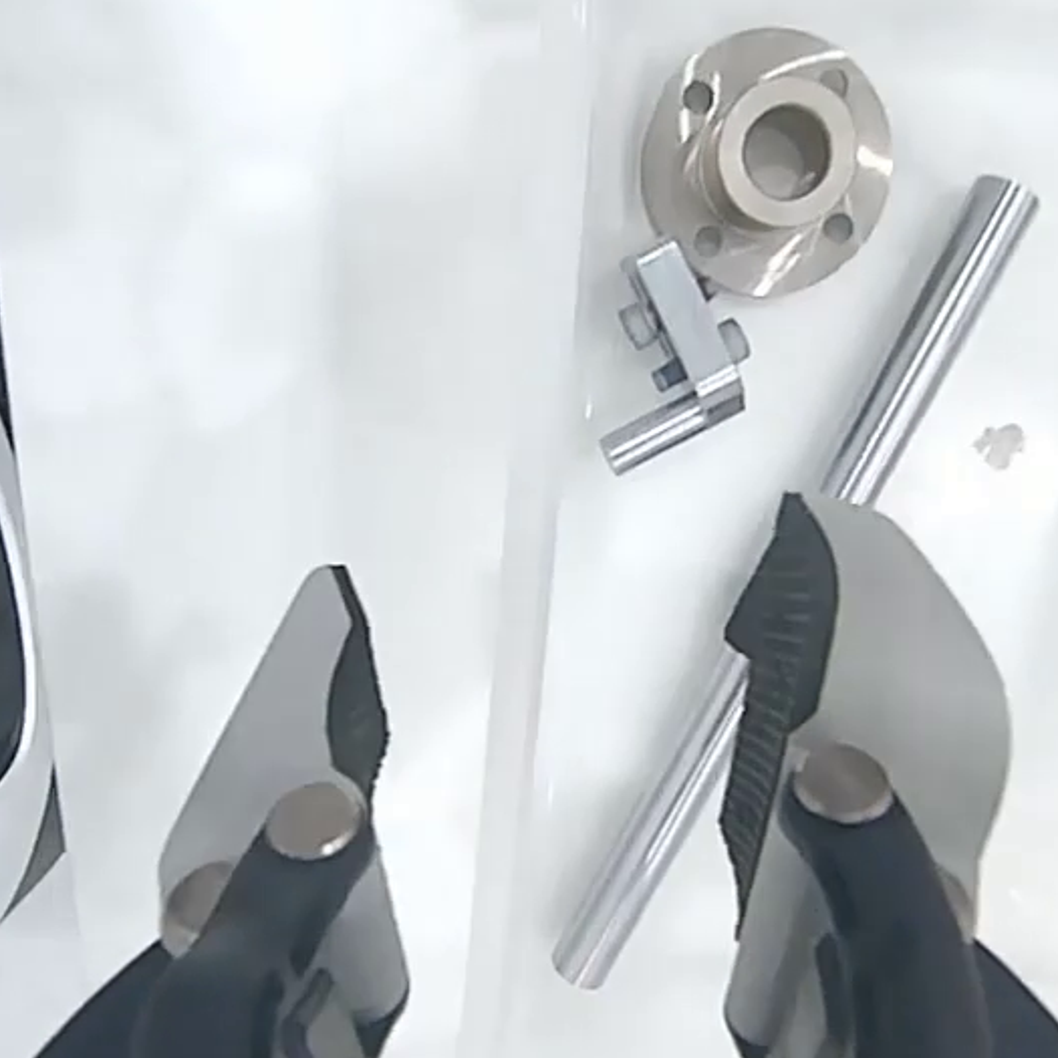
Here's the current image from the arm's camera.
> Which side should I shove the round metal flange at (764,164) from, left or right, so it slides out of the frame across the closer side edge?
left
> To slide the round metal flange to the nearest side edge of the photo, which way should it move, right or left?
right
